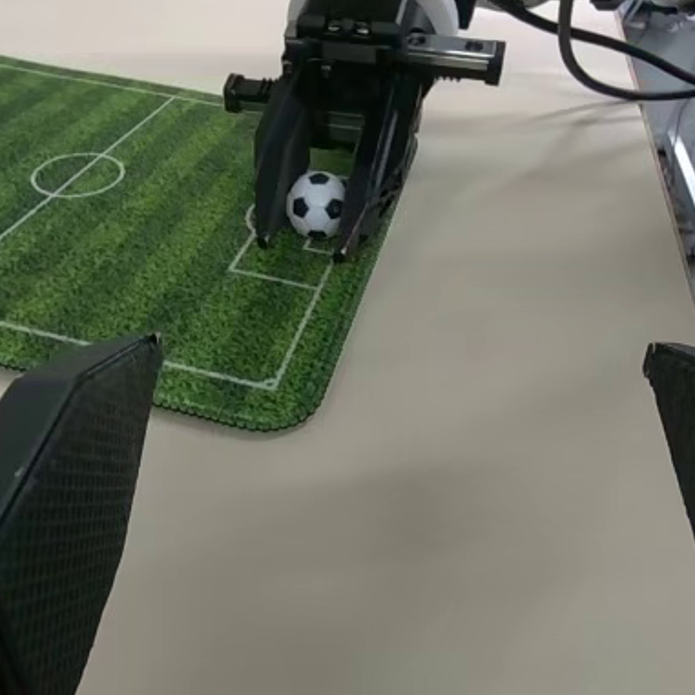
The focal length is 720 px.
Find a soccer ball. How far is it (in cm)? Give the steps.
Pixel: (316, 201)
Edges: (308, 237), (320, 172)
Span in pixels = sqrt((320 - 308)^2 + (237 - 172)^2) = 66 px
Actual span ≈ 2.2 cm
Distance from the camera = focal length * actual span / span in pixels = 720 * 2.2 / 66 = 24.0 cm
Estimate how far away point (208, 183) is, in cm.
26.9
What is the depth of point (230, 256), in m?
0.232
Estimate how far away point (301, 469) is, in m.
0.170
